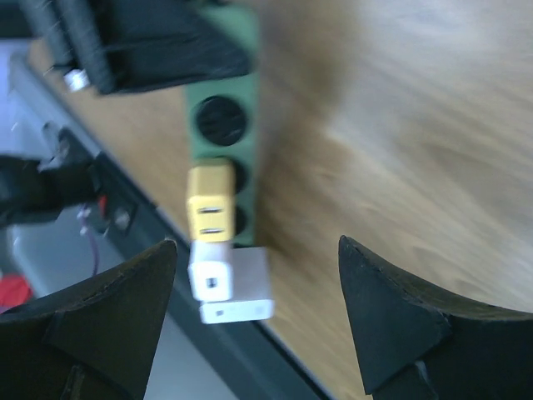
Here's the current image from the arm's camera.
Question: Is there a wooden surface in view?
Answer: Yes, there is a brown wooden surface.

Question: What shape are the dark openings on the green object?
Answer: Round

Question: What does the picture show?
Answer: A close view from a gripper shows a green strip with dark round openings and yellow and white plug-like pieces on a wooden surface, with black robot parts nearby.

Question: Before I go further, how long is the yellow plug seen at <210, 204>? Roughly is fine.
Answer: 0.06 m

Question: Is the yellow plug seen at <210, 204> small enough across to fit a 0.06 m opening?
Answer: yes

